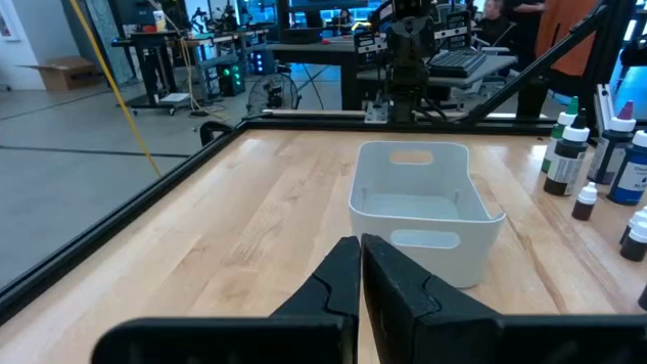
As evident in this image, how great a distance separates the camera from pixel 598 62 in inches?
24.31

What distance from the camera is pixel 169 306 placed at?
31.3cm

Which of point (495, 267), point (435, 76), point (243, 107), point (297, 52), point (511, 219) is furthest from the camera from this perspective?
point (243, 107)

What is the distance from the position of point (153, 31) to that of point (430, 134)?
3.79 m

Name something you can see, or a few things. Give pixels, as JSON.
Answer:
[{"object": "tray", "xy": [426, 219]}]

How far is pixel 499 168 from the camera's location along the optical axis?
561 mm

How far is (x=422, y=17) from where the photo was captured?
0.52m

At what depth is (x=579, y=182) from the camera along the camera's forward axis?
50.5 cm

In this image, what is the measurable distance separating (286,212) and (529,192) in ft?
1.17

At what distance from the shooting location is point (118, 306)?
12.39 inches

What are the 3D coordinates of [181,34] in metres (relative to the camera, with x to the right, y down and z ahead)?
(-1.525, -1.585, 3.557)

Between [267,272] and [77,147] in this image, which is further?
[77,147]

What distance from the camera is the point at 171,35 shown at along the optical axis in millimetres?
3513

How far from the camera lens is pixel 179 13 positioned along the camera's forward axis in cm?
365.7

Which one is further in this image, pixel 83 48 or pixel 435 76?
pixel 83 48

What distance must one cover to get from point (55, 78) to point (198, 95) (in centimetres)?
237.7

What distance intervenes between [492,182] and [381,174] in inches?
7.44

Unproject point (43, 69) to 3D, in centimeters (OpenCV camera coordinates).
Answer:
(-395.7, -159.5, 468.0)
